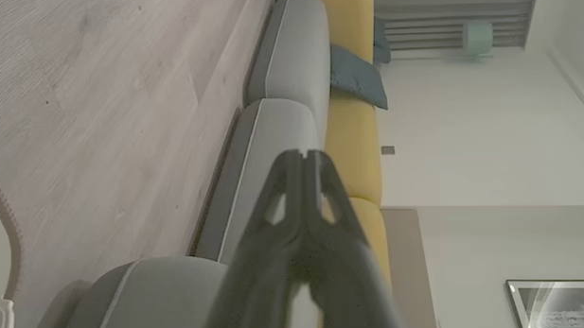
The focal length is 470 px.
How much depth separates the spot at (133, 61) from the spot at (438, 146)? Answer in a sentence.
The additional distance from the camera to the spot at (438, 146), beyond the spot at (133, 61), is 7.3 feet.

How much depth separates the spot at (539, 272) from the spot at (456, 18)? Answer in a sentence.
The additional distance from the camera to the spot at (456, 18), beyond the spot at (539, 272), is 4.3 feet.

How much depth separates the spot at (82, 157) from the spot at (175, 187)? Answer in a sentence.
The additional distance from the camera to the spot at (175, 187), beyond the spot at (82, 157), is 1.6 feet.

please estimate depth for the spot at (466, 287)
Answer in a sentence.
The distance from the camera to the spot at (466, 287) is 9.2 feet.

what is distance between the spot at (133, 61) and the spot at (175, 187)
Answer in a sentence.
The spot at (133, 61) and the spot at (175, 187) are 1.4 feet apart.

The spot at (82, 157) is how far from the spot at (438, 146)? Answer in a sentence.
The straight-line distance between the spot at (438, 146) and the spot at (82, 157) is 9.3 feet.

